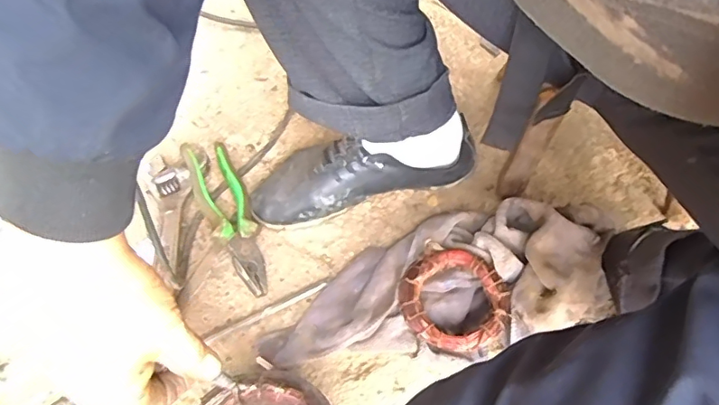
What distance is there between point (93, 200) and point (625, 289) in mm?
425

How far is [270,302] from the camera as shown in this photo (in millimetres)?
550

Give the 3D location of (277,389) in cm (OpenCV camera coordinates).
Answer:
(-5.9, 13.5, 38.1)

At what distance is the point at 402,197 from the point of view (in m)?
0.627

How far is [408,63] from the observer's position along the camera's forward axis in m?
0.493

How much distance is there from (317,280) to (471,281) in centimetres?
16.5

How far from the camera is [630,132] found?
394mm

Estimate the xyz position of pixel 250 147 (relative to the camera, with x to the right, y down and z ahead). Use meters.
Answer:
(-0.137, -0.069, 0.660)

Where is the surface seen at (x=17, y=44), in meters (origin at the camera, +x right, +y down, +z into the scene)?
(-0.137, -0.063, 0.210)

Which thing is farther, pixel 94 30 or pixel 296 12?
pixel 296 12

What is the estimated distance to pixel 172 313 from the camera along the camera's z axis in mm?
316

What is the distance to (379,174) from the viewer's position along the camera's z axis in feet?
1.812

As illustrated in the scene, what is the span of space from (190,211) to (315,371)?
0.767 ft

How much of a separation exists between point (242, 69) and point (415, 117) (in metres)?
0.318

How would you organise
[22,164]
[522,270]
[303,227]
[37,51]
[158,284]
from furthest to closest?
1. [303,227]
2. [522,270]
3. [158,284]
4. [22,164]
5. [37,51]

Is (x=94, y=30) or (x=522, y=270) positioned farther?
(x=522, y=270)

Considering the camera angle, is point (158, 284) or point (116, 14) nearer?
point (116, 14)

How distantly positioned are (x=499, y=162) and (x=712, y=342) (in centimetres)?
49.9

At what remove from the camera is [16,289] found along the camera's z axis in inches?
21.85

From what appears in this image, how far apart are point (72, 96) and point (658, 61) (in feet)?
0.875

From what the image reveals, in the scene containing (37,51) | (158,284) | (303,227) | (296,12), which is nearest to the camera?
(37,51)

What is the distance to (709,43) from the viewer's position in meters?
0.225

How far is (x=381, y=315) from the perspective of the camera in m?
0.532
